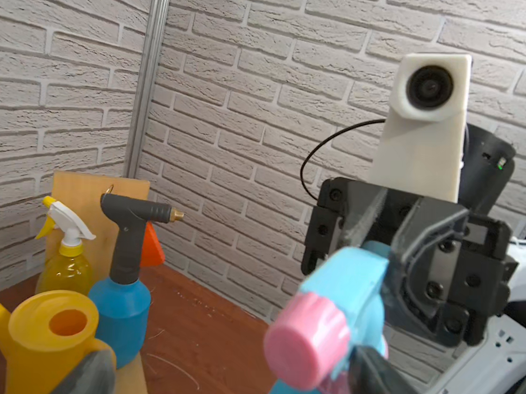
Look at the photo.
Prompt: A point further along the ray from the blue pressure sprayer at column 332, row 317 past the yellow watering can at column 44, row 338 lies on which side of the yellow watering can at column 44, row 338, left or right? Answer in JSON.
Response: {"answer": "left"}

Prompt: Were the yellow watering can at column 44, row 338 dragged directly toward the gripper, would it drift left or right in this view? Answer in JSON.
Response: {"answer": "right"}

